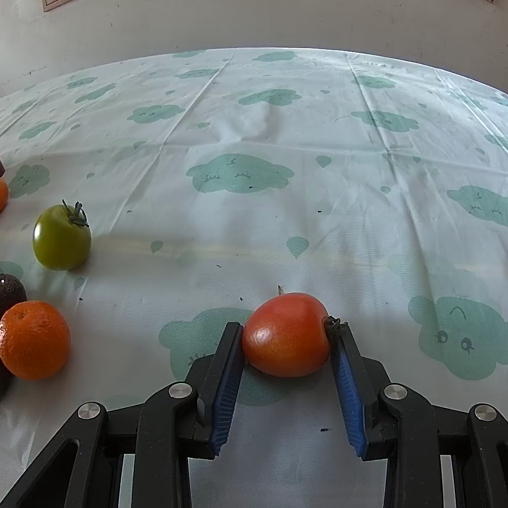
The vector from the orange located at 32,334 to the green fruit located at 63,239 has a length of 2.2in.
Between the orange located at 32,334 and the green fruit located at 63,239, the nearer to the camera turns out to be the orange.
The physical width of the glossy red tomato located at 286,341 comes out to 1.2in.
